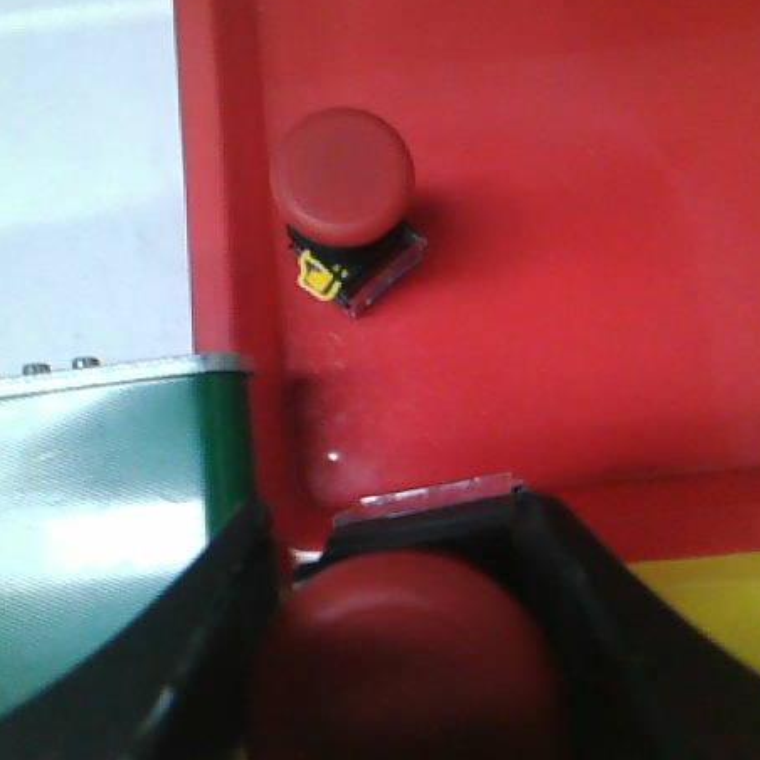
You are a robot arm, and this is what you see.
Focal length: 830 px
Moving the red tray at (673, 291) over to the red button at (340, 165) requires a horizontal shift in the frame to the left.
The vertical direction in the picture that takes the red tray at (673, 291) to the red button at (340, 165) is up.
